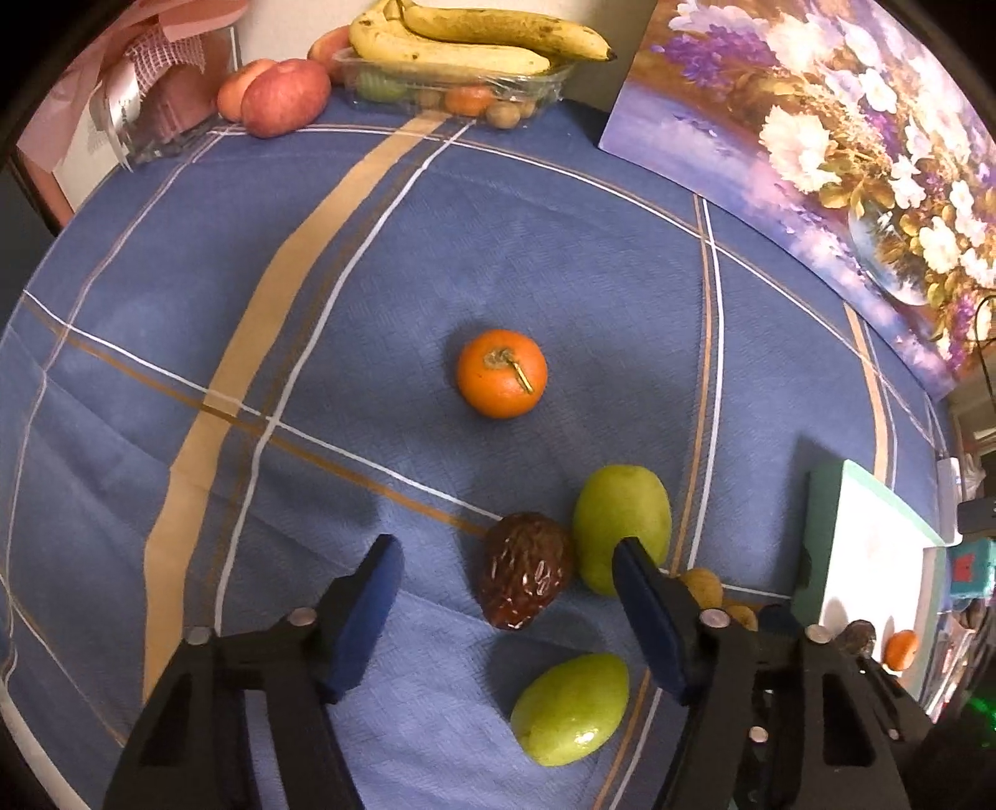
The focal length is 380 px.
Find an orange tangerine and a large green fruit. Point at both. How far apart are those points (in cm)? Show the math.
Orange tangerine: pixel (502, 372), depth ≈ 14.0 cm
Large green fruit: pixel (621, 519), depth ≈ 12.7 cm
Difference across the image ≈ 6.7 cm
Depth difference = 14.0 - 12.7 = 1.3 cm
Distance = √(difference across the image² + depth difference²) = √(6.7² + 1.3²) = 6.8 cm
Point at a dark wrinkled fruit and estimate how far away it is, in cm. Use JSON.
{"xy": [526, 569], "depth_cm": 12.1}
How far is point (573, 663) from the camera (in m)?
0.125
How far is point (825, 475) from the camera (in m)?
0.170
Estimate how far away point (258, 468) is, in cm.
13.7
